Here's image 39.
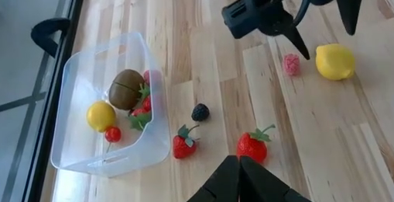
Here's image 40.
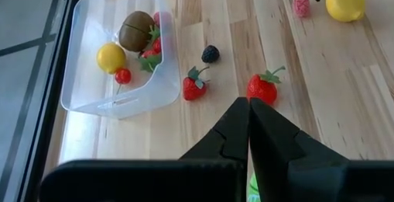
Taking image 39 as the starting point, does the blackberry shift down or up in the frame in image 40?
up
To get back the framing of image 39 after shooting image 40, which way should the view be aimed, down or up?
up
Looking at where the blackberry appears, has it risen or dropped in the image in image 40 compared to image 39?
risen
